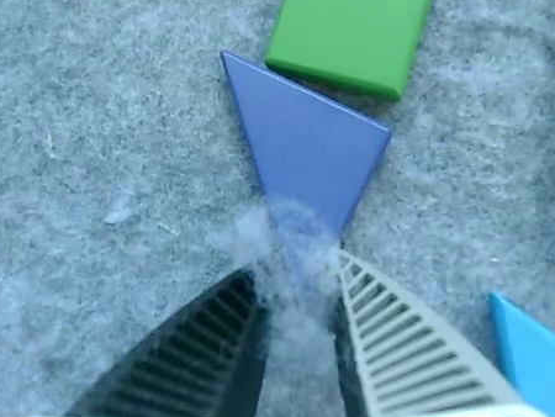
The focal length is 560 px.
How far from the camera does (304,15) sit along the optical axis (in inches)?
5.20

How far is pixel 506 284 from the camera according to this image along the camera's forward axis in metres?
0.128

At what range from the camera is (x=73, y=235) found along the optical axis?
145mm

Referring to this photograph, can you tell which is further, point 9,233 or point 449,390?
point 9,233

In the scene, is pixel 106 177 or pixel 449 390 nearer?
pixel 449 390

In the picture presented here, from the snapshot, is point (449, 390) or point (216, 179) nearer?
point (449, 390)

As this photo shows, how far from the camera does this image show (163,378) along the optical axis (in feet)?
0.307

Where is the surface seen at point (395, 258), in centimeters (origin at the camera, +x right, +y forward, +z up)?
(2.8, 13.3, -1.2)

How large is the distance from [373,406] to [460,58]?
3.53 inches

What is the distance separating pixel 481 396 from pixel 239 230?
0.062 m

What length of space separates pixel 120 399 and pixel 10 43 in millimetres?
110

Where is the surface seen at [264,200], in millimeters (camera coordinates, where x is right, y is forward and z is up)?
(-3, 127, 2)

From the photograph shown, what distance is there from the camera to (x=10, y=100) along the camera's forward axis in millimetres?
152

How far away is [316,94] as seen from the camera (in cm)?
13.1

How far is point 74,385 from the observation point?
0.141 metres

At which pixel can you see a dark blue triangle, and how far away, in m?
(308,142), 0.130 m

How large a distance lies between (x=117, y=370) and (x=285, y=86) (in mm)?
73

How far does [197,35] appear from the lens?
146mm

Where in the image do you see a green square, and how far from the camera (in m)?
[350,11], 0.130 m
